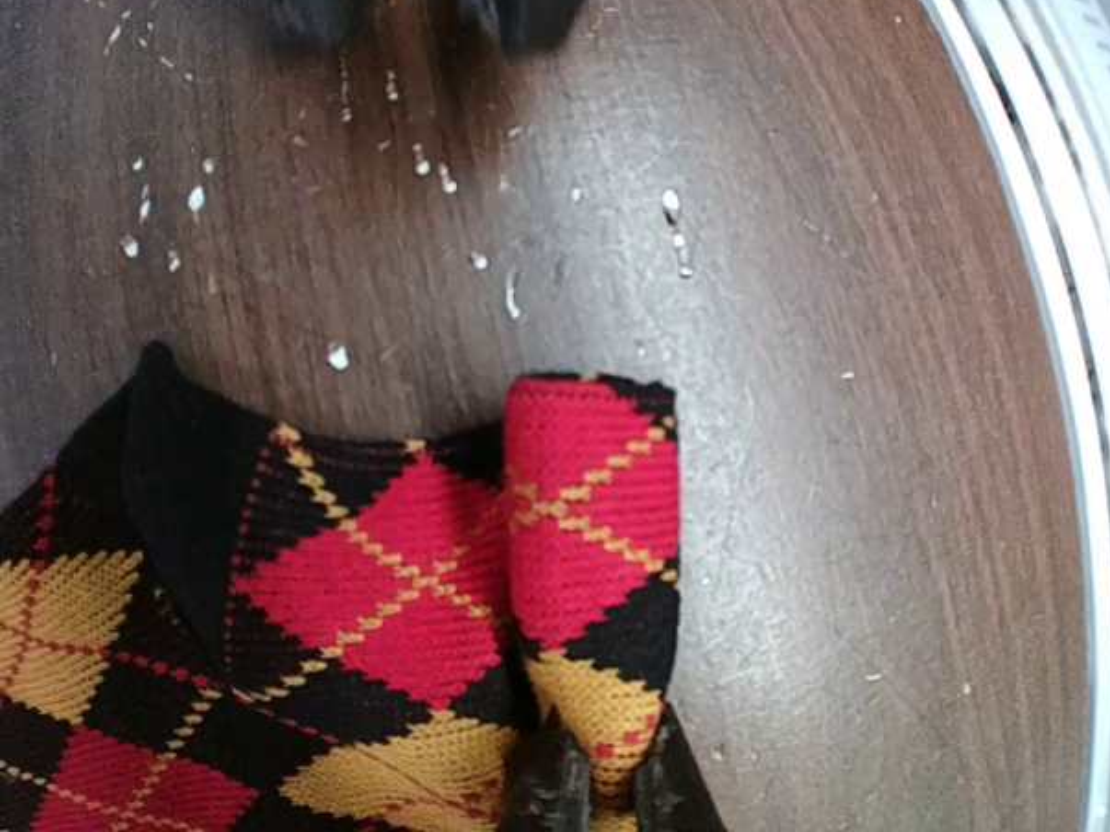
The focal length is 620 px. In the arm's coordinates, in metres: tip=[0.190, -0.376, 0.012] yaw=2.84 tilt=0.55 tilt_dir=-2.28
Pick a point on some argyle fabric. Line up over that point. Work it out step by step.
Argyle fabric: at (271, 628)
Going straight down, the gripper lands at: (611, 730)
Error right in the picture ≈ -0.053 m
Error up in the picture ≈ 0.019 m
Picture right, in the arm's axes = (cos(yaw), sin(yaw)) = (cos(2.84), sin(2.84)) = (-0.955, 0.297)
Picture up, in the arm's axes = (-sin(yaw), cos(yaw)) = (-0.297, -0.955)
Move = error right × picture right + error up × picture up = -0.053 × (-0.955, 0.297) + 0.019 × (-0.297, -0.955) = (0.045, -0.034) m
Target = tip + move = (0.190, -0.376) + (0.045, -0.034) = (0.235, -0.410) m
Distance to move = √(0.045² + (-0.034)²) = 0.056 m
Lined up before the move (within 0.02 m)? 0.056 ≥ 0.02, so no
